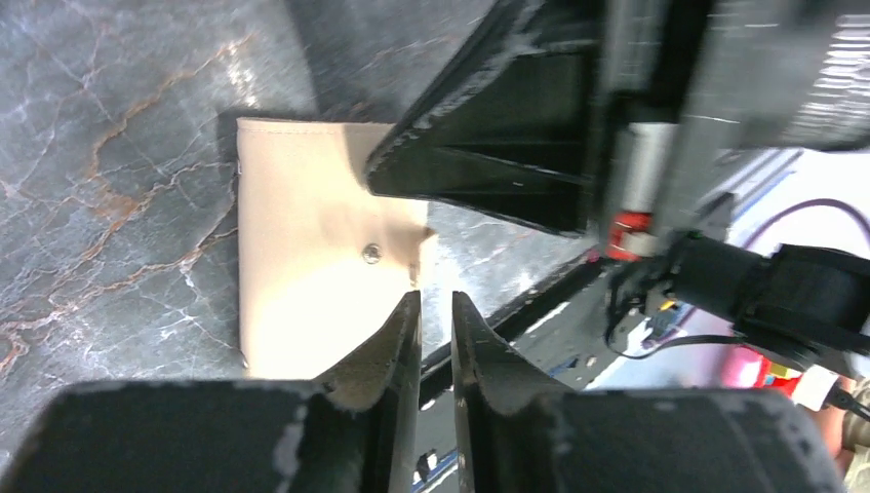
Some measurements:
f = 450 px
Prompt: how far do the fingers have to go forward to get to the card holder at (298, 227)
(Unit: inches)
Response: 1.2 inches

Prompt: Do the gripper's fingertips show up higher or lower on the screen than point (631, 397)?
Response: higher

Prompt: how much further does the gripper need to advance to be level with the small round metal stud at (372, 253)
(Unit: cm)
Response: 3.7 centimeters

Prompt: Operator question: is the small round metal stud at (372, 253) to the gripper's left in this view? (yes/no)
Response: yes

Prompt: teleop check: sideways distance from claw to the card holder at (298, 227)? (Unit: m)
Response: 0.051 meters to the left

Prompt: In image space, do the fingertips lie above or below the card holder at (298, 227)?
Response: below

